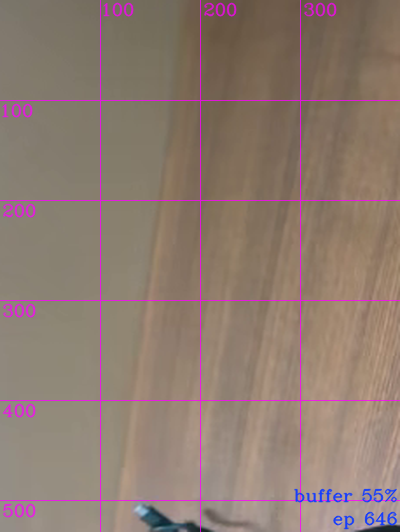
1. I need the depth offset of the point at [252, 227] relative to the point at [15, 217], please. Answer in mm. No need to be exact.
-100mm
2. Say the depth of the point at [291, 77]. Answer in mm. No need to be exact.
433mm
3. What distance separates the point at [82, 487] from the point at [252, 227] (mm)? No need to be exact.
408mm
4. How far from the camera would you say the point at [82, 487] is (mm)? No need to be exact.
679mm
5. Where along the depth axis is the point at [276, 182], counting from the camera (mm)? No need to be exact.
442mm
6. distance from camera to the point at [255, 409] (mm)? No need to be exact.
450mm
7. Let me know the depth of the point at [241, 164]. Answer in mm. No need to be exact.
487mm
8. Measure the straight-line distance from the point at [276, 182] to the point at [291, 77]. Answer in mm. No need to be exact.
80mm
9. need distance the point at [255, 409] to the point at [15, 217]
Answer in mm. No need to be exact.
307mm
